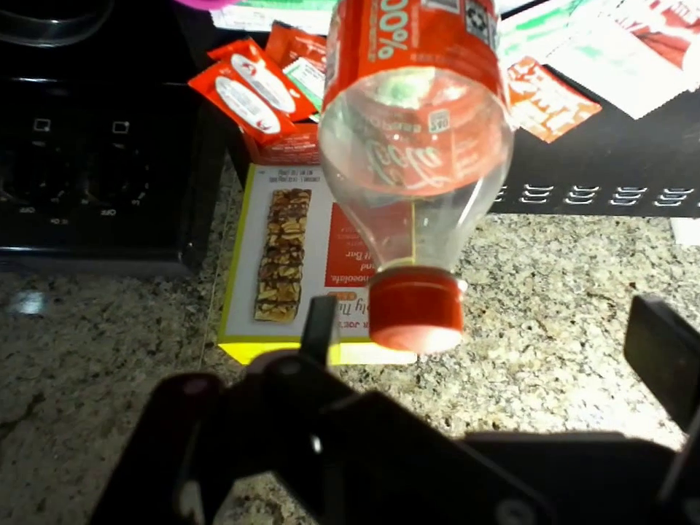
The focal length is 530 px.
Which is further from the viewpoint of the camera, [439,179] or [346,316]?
[346,316]

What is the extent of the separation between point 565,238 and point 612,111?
0.231 meters

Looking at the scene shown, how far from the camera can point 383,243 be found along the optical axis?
17.0 centimetres

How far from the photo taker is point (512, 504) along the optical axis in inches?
2.73

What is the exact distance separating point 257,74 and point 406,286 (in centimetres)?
25.4

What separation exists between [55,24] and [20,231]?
0.193 m

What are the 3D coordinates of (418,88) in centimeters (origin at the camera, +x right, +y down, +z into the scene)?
(2.2, -5.5, 16.9)

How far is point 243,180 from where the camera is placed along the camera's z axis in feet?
1.555

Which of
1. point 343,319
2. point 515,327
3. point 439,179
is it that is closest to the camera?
point 439,179

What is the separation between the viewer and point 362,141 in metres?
0.174

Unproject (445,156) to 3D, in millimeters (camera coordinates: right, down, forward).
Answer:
(30, -34, 167)

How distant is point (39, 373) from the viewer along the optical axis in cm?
52.4

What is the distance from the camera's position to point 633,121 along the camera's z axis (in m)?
0.375

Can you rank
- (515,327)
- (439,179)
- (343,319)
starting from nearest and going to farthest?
(439,179)
(343,319)
(515,327)

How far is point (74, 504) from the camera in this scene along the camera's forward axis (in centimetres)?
47.1

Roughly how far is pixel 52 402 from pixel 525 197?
0.470 m

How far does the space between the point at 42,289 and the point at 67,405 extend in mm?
128

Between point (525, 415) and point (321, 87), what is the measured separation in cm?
34.7

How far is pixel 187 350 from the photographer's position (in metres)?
0.534

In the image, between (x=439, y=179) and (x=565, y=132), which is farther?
(x=565, y=132)

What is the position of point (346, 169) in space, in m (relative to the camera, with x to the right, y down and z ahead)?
(-0.001, -0.031, 0.178)

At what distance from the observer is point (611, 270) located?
561 millimetres

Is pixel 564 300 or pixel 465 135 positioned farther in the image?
pixel 564 300
